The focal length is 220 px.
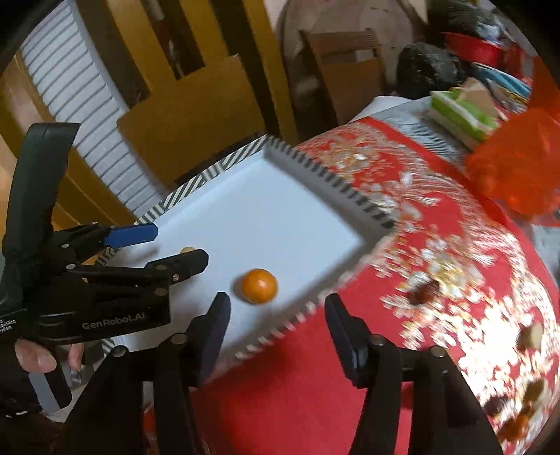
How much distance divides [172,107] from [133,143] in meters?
0.146

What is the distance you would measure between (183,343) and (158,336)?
0.170 metres

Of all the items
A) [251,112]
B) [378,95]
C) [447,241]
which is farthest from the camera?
[378,95]

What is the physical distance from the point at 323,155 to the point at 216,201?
166mm

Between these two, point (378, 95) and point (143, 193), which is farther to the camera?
point (378, 95)

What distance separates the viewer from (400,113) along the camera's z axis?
33.5 centimetres

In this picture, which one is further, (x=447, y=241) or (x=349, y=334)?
(x=447, y=241)

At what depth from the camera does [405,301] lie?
0.550 feet

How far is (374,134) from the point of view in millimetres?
300

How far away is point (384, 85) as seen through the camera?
2.134 ft

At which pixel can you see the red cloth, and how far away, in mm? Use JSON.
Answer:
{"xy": [315, 385], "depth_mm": 150}

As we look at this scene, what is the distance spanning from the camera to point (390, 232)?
18.0cm

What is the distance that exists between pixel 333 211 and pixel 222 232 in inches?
5.18

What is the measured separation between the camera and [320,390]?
14.6 cm

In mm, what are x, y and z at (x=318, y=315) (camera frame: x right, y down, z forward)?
(38, 66, 182)

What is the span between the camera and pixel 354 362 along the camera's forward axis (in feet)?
0.230

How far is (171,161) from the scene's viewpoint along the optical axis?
21.36 inches

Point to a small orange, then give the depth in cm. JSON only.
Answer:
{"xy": [260, 285], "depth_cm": 17.6}

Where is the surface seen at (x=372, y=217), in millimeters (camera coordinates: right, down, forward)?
(94, -23, 194)
